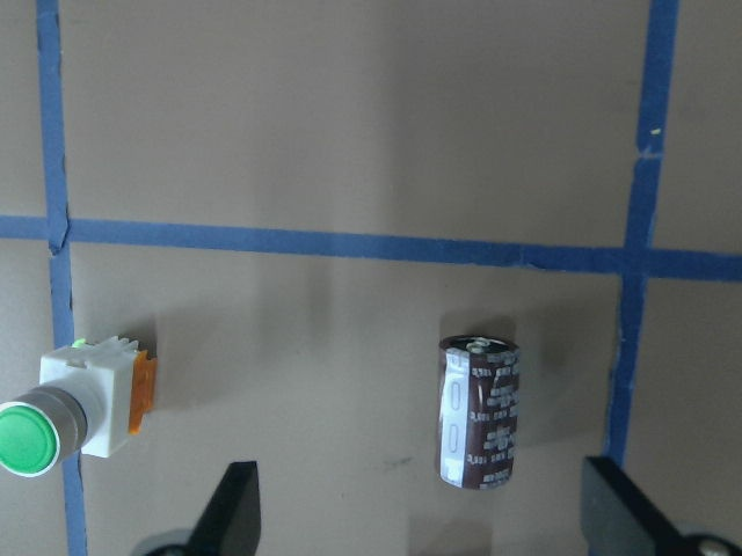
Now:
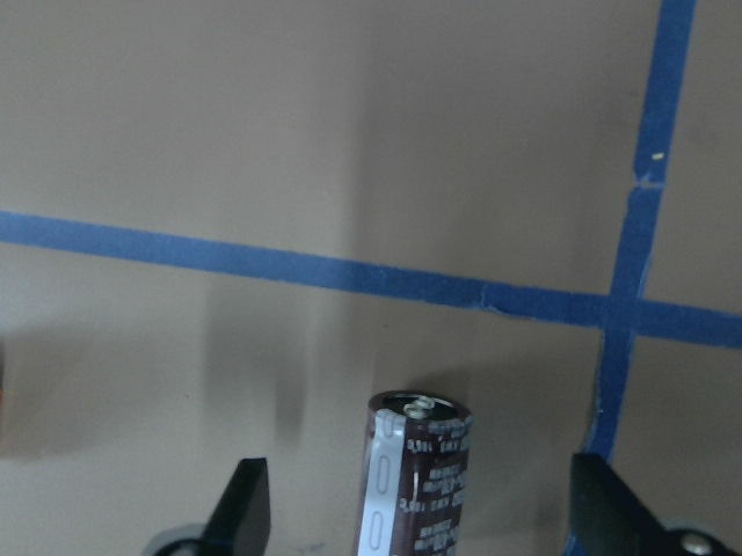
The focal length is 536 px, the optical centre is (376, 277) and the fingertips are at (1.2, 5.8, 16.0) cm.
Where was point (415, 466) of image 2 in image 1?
[479, 387]
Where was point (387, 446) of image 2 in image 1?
[457, 374]
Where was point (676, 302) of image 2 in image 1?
[679, 249]
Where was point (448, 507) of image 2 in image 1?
[506, 417]
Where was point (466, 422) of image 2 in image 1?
[515, 353]
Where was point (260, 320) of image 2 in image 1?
[348, 289]
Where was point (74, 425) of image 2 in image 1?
[213, 381]
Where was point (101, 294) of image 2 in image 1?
[225, 279]
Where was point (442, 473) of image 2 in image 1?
[500, 391]
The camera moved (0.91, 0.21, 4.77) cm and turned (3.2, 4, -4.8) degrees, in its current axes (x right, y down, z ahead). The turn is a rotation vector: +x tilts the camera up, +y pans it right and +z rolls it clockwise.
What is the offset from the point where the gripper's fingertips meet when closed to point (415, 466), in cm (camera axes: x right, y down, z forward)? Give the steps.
In image 1: (479, 387)
Lens distortion: small
Corrected for the turn = (479, 387) rotated by (-3.2, -4, 4.8) degrees = (431, 424)
Shift in y = 424 − 466 = -42 px
Pixels from centre = 424 − 277 = 147 px
Depth = (focal length × move down − pixels from centre × move ahead) / shift = (536 × 0.21 − 147 × 4.77) / (-42) = (112.56 − 701.19) / (-42) = -588.63 / (-42) = 14.0 cm
Right of the camera = (x − centre x) × depth / focal length = (415 − 376) × 14.0 / 536 = 1.0 cm
Down from the camera = (y − centre y) × depth / focal length = (466 − 277) × 14.0 / 536 = 4.9 cm
Offset = (right, down, depth) − fingertips = (1.0, 4.9, 14.0) − (1.2, 5.8, 16.0) = (-0.2, -0.9, -2.0) cm
Between the fingers? maybe
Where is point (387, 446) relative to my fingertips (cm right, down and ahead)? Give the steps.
In image 1: (457, 374)
Lens distortion: small
Corrected for the turn = (457, 374) rotated by (-3.2, -4, 4.8) degrees = (410, 409)
Shift in y = 409 − 446 = -37 px
Pixels from centre = 409 − 277 = 132 px
Depth = (focal length × move down − pixels from centre × move ahead) / shift = (536 × 0.21 − 132 × 4.77) / (-37) = (112.56 − 629.64) / (-37) = -517.08 / (-37) = 14.0 cm
Right of the camera = (x − centre x) × depth / focal length = (387 − 376) × 14.0 / 536 = 0.3 cm
Down from the camera = (y − centre y) × depth / focal length = (446 − 277) × 14.0 / 536 = 4.4 cm
Offset = (right, down, depth) − fingertips = (0.3, 4.4, 14.0) − (1.2, 5.8, 16.0) = (-0.9, -1.4, -2.0) cm
Between the fingers? maybe
